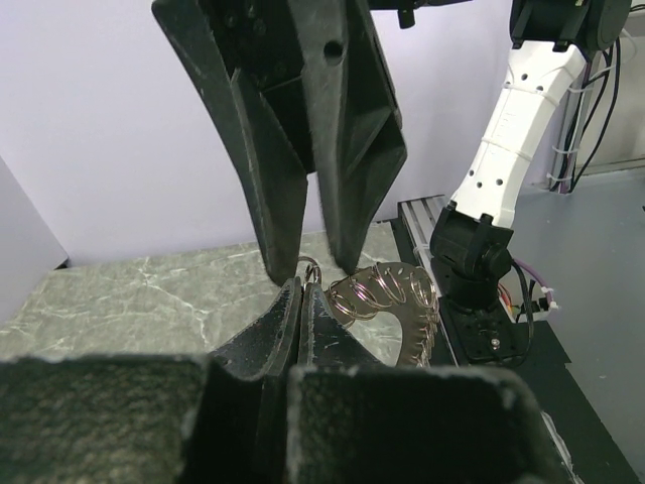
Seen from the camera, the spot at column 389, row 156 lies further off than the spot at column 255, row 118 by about 2.6cm.
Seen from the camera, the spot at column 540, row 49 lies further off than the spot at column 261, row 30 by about 24.7cm.
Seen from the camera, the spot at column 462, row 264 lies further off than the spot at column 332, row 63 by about 32.2cm.
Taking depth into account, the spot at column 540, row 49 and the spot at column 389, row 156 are 32.8cm apart.
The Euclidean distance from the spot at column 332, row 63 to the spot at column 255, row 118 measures 3.8cm.
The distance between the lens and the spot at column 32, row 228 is 76.6cm.
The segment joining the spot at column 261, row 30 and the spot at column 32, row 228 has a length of 82.3cm.
